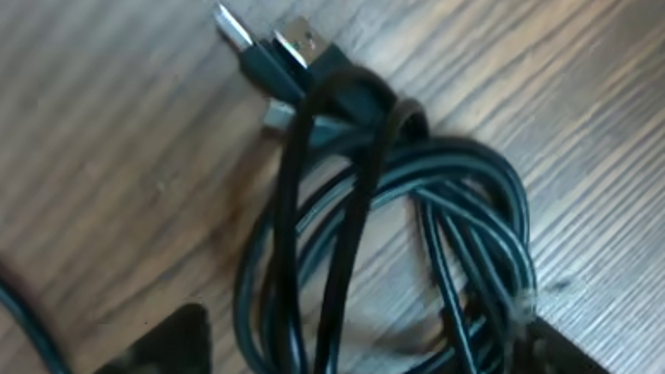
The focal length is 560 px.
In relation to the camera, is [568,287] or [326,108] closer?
[326,108]

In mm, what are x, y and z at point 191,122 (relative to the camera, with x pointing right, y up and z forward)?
(-42, 19, 168)

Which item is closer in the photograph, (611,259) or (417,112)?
(417,112)

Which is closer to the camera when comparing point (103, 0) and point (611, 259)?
point (103, 0)

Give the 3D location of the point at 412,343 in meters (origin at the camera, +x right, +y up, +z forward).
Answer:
(0.027, -0.053, 0.193)

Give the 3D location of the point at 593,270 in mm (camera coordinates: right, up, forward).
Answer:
(94, -30, 197)

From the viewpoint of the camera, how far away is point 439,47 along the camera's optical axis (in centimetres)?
17.3

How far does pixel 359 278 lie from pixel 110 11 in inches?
4.36

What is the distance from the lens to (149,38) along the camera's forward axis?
161 millimetres

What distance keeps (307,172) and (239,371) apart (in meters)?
0.070

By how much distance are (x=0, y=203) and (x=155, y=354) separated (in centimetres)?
11.5

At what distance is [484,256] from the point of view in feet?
0.587

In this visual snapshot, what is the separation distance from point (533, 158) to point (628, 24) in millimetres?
56

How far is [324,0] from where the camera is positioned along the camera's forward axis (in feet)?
0.543

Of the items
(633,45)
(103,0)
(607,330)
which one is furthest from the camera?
(607,330)

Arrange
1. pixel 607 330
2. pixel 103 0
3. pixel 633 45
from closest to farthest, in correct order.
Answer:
pixel 103 0 → pixel 633 45 → pixel 607 330

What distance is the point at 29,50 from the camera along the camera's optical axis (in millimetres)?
158

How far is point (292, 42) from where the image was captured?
0.166m

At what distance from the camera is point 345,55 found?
0.169 metres

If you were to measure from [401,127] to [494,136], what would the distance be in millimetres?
36

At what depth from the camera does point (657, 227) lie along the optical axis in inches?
7.78

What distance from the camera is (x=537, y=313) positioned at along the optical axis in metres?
0.198

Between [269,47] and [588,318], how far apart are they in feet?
0.485
